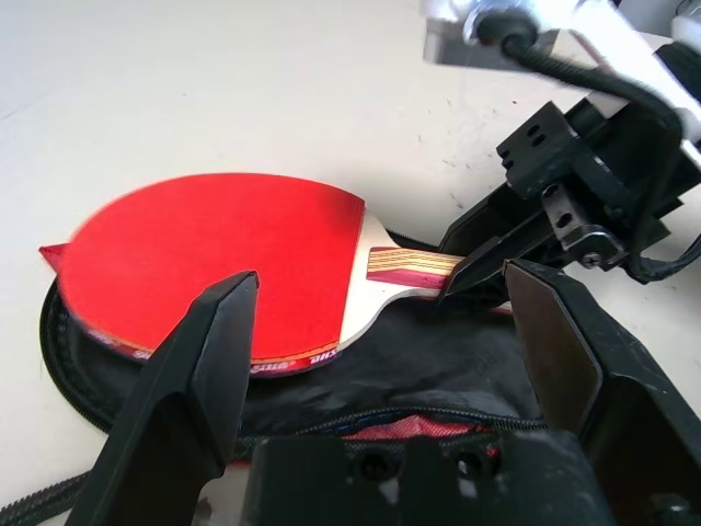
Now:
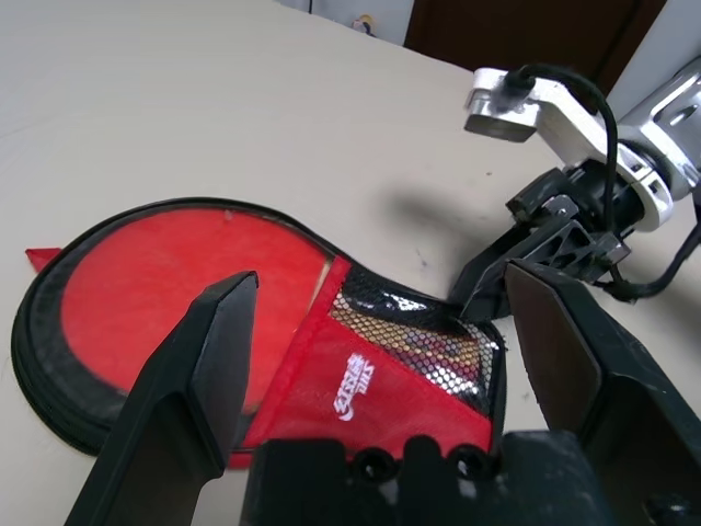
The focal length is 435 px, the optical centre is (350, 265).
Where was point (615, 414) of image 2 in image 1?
on the gripper
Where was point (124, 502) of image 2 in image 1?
on the gripper
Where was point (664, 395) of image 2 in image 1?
on the gripper
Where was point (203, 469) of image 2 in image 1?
on the gripper
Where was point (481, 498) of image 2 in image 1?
on the gripper
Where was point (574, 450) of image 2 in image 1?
on the gripper
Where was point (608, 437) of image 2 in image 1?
on the gripper
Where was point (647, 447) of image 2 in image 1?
on the gripper
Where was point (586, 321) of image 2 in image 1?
on the gripper
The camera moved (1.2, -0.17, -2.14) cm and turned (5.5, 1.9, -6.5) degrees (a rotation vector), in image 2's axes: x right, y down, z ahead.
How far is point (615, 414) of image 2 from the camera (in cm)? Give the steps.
Same point in image 1: it moves with the camera, so can't triangulate
Estimated depth ~ 7.7 cm
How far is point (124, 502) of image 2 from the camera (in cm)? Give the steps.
Same point in image 1: it moves with the camera, so can't triangulate
Estimated depth ~ 6.3 cm
